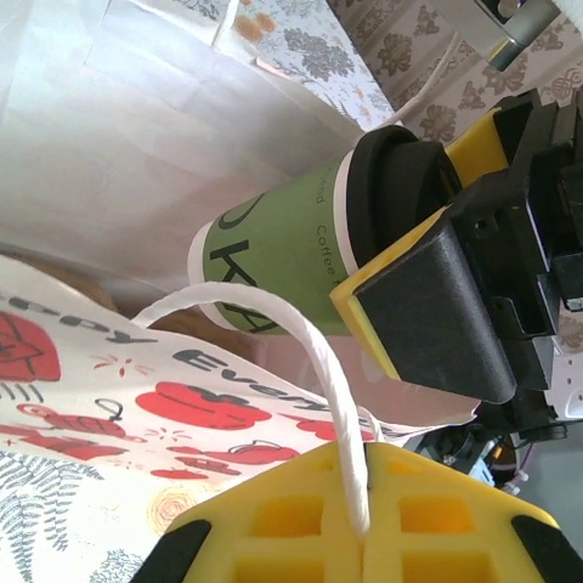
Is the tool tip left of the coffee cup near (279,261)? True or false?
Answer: False.
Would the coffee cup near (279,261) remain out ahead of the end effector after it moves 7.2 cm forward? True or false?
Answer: True.
